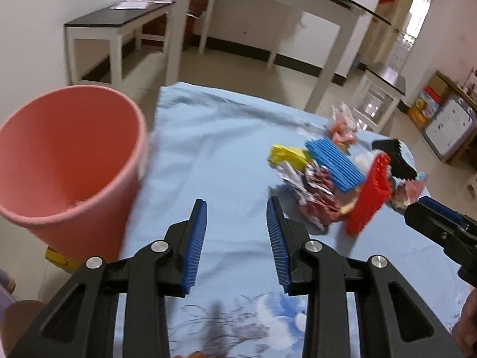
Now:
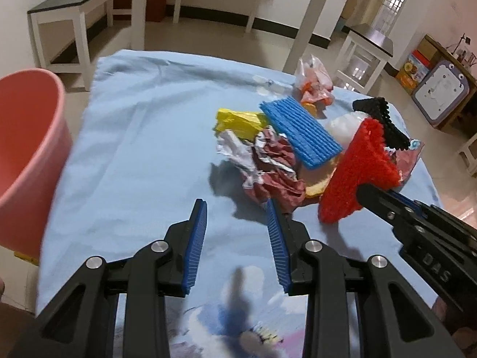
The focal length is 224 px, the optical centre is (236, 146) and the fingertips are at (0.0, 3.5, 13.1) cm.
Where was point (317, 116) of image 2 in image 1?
[345, 153]
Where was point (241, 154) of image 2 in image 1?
[296, 180]
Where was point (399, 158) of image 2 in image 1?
[408, 187]
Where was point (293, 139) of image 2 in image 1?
[331, 170]
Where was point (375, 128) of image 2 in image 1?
[386, 162]
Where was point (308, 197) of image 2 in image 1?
[342, 214]
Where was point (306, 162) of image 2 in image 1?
[341, 188]
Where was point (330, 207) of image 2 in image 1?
[355, 223]
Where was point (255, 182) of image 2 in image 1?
[308, 200]
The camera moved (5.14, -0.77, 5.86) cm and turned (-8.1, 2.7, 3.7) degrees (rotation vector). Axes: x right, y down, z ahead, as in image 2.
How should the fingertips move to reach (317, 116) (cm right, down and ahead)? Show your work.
Same point in image 1: (345, 153)
Lens distortion: too large to triangulate
Depth ≈ 29.5 cm
Right of the camera ≈ 11.2 cm
Down from the camera ≈ -4.1 cm
Offset = (right, down, depth) - fingertips = (11.2, -4.1, 29.5) - (0.0, 3.5, 13.1) = (11.2, -7.6, 16.4) cm
Between the fingers? no
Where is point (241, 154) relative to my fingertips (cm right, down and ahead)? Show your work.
Same point in image 1: (296, 180)
Lens distortion: small
With the camera's turn undone = (296, 180) rotated by (8.1, -2.7, -3.7) degrees = (285, 144)
Shift in x = 285 - 241 = 44 px
Pixels from centre = 285 - 236 = 49 px
Depth = (focal length · move right - pixels from centre · move ahead) / shift = (224 · 5.14 - 49 · 5.86) / 44 = (1151.36 - 287.14) / 44 = 864.22 / 44 = 19.6 cm
Right of the camera = (x - centre x) · depth / focal length = (241 - 236) · 19.6 / 224 = 0.4 cm
Down from the camera = (y - centre y) · depth / focal length = (154 - 146) · 19.6 / 224 = 0.7 cm
Offset = (right, down, depth) - fingertips = (0.4, 0.7, 19.6) - (0.0, 3.5, 13.1) = (0.4, -2.8, 6.5) cm
Between the fingers? no
